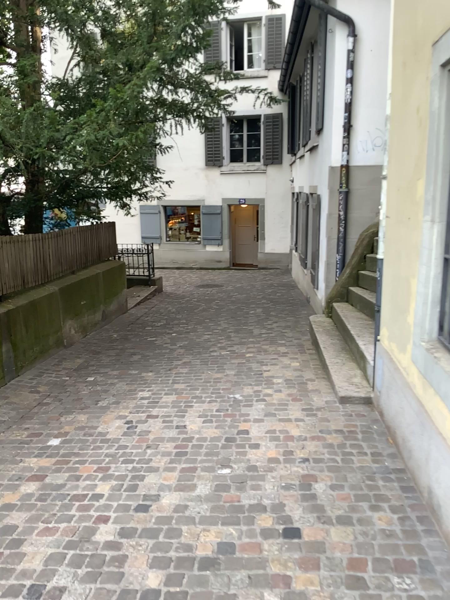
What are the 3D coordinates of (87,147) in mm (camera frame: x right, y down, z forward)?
(-1217, -1292, 4430)

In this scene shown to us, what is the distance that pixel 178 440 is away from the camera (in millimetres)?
3480

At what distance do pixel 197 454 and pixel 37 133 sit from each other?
282cm

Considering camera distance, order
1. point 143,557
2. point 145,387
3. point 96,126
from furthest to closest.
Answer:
point 145,387 → point 96,126 → point 143,557

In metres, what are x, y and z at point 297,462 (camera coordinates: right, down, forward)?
(0.45, 1.04, 3.08)

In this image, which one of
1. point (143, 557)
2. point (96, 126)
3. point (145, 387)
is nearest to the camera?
point (143, 557)

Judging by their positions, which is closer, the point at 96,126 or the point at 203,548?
the point at 203,548

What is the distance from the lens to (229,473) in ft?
9.82

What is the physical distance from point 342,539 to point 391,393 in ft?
3.93

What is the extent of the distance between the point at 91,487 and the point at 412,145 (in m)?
2.73

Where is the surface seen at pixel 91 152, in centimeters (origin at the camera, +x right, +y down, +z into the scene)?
(-120, -128, 453)

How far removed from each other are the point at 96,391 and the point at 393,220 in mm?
2942

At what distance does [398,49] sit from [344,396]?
2550 mm

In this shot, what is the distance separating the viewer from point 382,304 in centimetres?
349

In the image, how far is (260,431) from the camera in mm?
3553

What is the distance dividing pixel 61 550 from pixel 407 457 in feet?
6.19

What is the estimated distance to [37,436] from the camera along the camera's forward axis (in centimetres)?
367

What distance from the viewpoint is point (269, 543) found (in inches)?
91.4

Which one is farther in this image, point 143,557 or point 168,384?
point 168,384

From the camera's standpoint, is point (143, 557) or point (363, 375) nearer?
point (143, 557)

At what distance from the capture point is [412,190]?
290 centimetres

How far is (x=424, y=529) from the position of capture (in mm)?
2359

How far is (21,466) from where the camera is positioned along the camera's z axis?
321 cm
